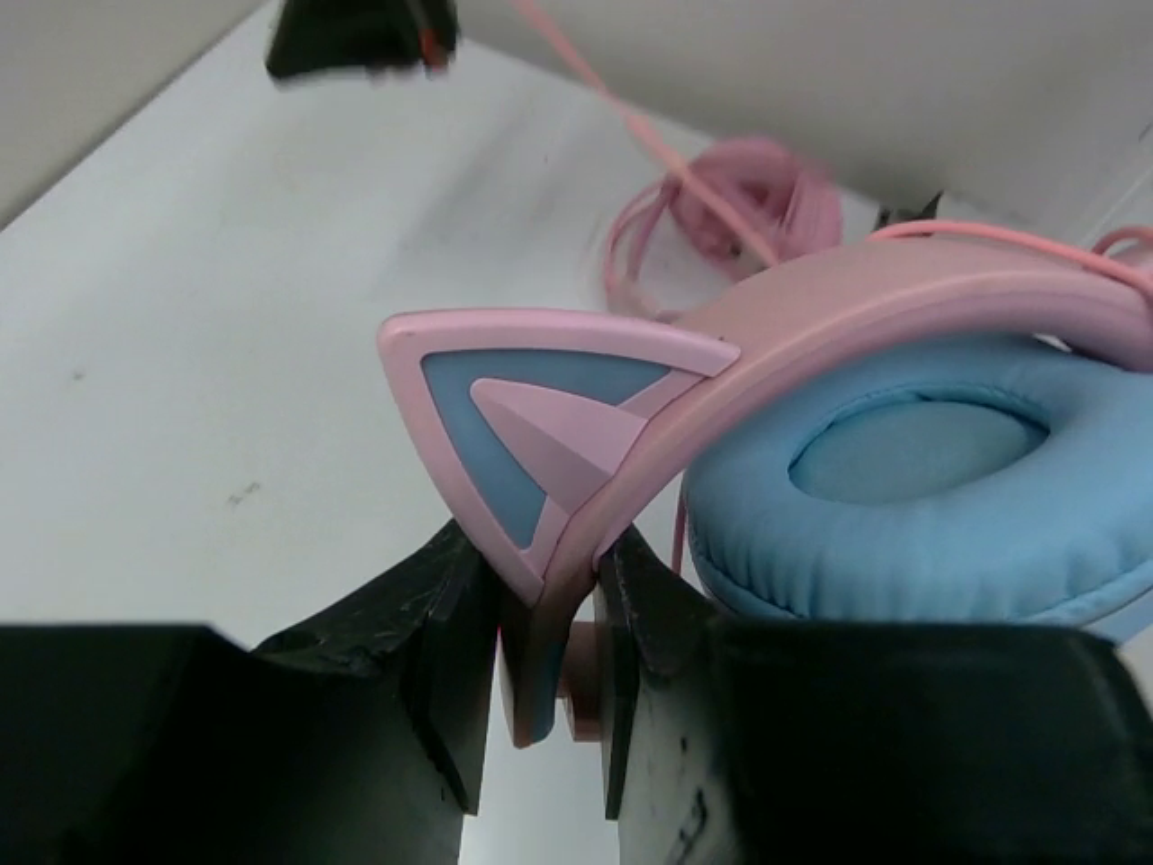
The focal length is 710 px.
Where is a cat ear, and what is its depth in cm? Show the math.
Pixel: (526, 406)
Edges: (435, 312), (618, 464)
Span in pixels = √((618 - 435)² + (464 - 312)²) = 238 px
Actual span ≈ 3.5 cm
Distance from the camera = focal length · actual span / span in pixels = 710 · 3.5 / 238 = 10.4 cm
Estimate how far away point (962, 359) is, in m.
0.125
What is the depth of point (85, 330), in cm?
55.4
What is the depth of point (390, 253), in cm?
62.9
